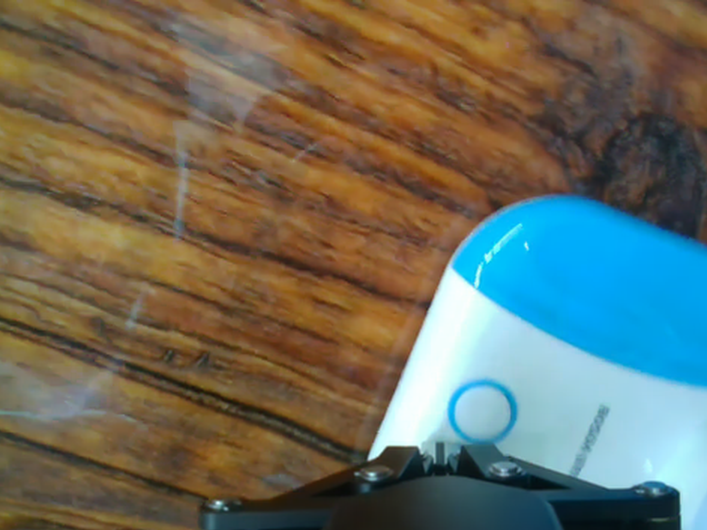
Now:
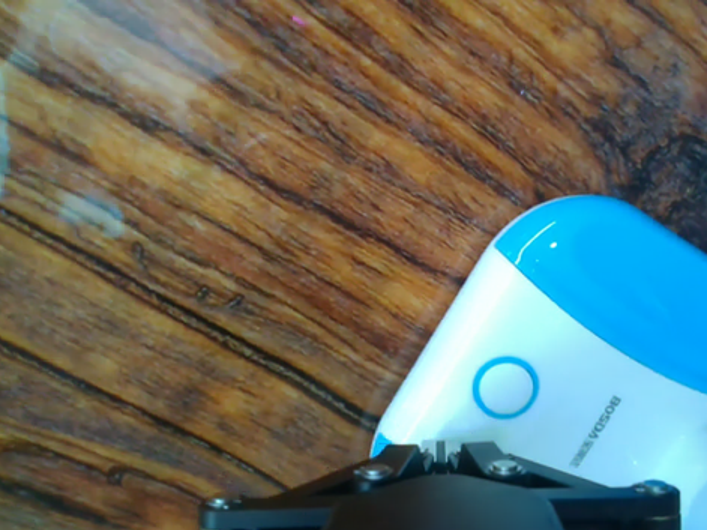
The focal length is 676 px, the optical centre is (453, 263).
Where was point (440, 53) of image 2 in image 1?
[359, 77]
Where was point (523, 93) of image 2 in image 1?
[455, 103]
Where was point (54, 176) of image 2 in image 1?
[4, 267]
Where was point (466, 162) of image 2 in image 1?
[409, 184]
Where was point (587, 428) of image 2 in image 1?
[580, 439]
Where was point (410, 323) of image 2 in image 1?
[383, 354]
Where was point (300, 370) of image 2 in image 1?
[281, 415]
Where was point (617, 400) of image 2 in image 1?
[605, 409]
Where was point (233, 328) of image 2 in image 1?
[206, 384]
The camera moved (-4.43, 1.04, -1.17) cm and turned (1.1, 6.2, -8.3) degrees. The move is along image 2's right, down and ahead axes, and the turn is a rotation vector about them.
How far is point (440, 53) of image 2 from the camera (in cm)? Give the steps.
In image 1: (359, 77)
Lens distortion: small
With the camera's turn undone = (359, 77) rotated by (-1.1, -6.2, 8.3) degrees = (312, 70)
Disparity in x = 312 − 440 = -128 px
Pixels from centre = 312 − 453 = -141 px
Depth = (focal length × move right − pixels from centre × move ahead) / disparity = (676 × (-4.43) − (-141) × (-1.17)) / (-128) = (-2994.68 − 164.97) / (-128) = -3159.65 / (-128) = 24.7 cm
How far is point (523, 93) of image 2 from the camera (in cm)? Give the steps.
In image 1: (455, 103)
Lens distortion: small
With the camera's turn undone = (455, 103) rotated by (-1.1, -6.2, 8.3) degrees = (404, 113)
Disparity in x = 404 − 523 = -119 px
Pixels from centre = 404 − 453 = -49 px
Depth = (focal length × move right − pixels from centre × move ahead) / disparity = (676 × (-4.43) − (-49) × (-1.17)) / (-119) = (-2994.68 − 57.33) / (-119) = -3052.01 / (-119) = 25.6 cm
